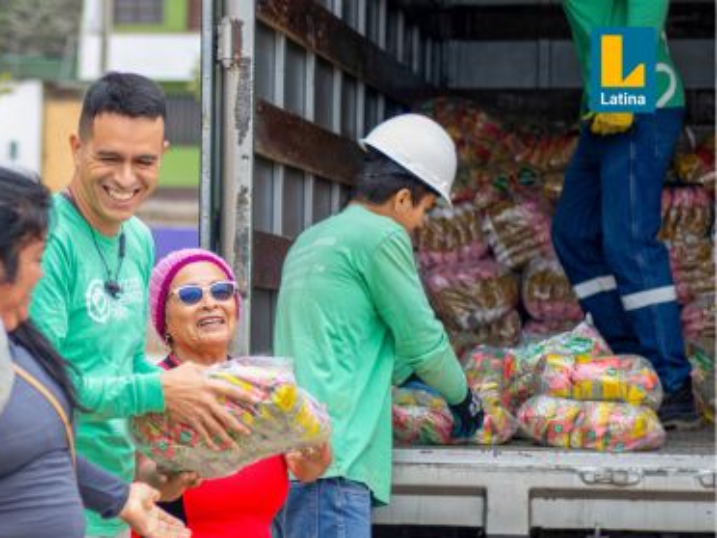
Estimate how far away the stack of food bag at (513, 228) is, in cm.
762.5
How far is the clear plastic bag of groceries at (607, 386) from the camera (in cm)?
576.6
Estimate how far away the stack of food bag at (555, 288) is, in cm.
744.9
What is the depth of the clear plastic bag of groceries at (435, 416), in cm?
559.8
